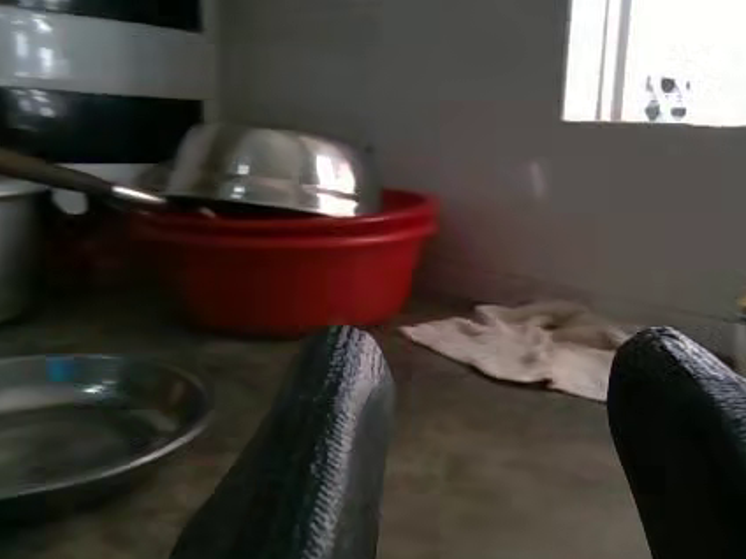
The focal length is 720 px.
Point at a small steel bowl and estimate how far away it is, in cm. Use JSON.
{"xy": [282, 169], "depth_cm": 61.6}
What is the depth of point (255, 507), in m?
0.062
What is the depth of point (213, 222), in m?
0.572
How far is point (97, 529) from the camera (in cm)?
32.5
